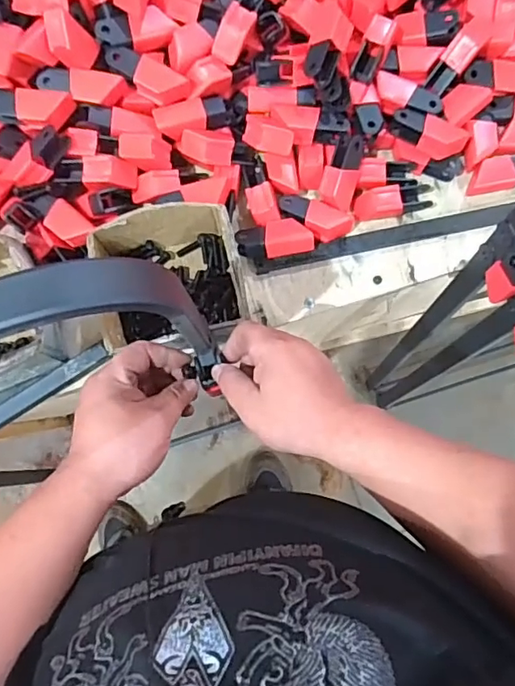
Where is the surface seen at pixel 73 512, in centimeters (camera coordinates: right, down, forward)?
(-12.7, 11.7, 37.5)

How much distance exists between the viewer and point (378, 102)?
608 millimetres

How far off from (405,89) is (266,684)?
59.1cm

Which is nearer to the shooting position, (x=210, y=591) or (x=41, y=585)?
(x=210, y=591)

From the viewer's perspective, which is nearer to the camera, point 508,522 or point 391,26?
point 508,522

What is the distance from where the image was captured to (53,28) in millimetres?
548

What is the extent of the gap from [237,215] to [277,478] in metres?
0.828

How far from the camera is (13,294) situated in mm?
303

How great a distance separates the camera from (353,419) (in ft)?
1.306

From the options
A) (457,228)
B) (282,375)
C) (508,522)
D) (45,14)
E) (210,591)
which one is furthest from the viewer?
(457,228)

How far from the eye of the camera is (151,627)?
0.273m

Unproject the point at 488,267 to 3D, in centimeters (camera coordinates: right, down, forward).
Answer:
(24.2, -7.9, 55.5)

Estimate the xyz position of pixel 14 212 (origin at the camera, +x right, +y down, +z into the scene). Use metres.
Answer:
(-0.260, -0.140, 0.590)

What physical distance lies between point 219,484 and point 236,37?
3.304 feet

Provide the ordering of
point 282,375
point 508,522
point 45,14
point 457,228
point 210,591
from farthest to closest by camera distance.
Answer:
point 457,228 > point 45,14 > point 282,375 > point 508,522 > point 210,591

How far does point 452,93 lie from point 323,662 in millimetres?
603

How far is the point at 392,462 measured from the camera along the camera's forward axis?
0.377 m

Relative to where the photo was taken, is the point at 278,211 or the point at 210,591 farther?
the point at 278,211

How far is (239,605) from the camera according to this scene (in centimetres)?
27.8

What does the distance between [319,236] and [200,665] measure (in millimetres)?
466

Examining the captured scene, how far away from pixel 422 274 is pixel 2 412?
49.8cm

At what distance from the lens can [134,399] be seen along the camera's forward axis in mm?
431

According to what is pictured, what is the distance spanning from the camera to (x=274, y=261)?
618mm
